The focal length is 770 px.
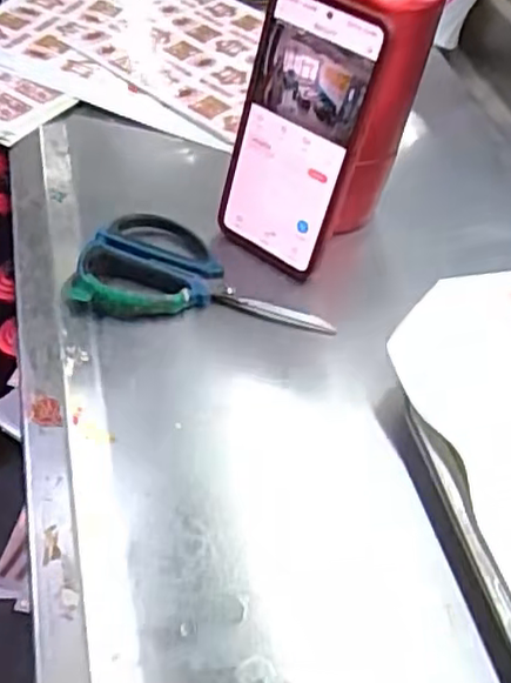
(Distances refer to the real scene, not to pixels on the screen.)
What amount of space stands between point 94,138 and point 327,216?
0.834 feet

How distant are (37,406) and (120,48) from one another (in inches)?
16.51

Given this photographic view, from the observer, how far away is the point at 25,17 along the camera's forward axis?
714mm

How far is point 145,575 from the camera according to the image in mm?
362

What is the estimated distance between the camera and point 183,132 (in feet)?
2.064

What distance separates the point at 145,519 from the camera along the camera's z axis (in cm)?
38.2

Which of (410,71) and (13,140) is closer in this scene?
(410,71)

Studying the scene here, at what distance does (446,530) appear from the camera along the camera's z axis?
39.1cm

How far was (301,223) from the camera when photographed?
1.642 feet

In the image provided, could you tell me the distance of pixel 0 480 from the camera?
1.072 metres

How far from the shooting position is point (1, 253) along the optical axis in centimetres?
118.8

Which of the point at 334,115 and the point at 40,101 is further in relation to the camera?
the point at 40,101

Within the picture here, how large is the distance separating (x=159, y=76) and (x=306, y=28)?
24.7cm

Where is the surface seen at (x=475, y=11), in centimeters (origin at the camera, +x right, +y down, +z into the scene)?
(22.8, -34.4, 80.9)

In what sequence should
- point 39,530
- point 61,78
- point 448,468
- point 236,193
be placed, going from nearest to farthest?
point 39,530
point 448,468
point 236,193
point 61,78

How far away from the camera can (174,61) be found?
0.701 meters

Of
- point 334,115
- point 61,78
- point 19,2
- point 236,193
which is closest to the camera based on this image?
point 334,115

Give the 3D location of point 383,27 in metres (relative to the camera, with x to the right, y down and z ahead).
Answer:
(0.070, -0.173, 0.427)

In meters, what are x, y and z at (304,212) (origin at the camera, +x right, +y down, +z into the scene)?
(0.031, -0.083, 0.495)

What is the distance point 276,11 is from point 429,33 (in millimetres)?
97

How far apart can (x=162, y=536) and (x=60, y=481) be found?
6.0 centimetres

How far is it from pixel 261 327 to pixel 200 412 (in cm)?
7.9

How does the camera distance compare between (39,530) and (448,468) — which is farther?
(448,468)
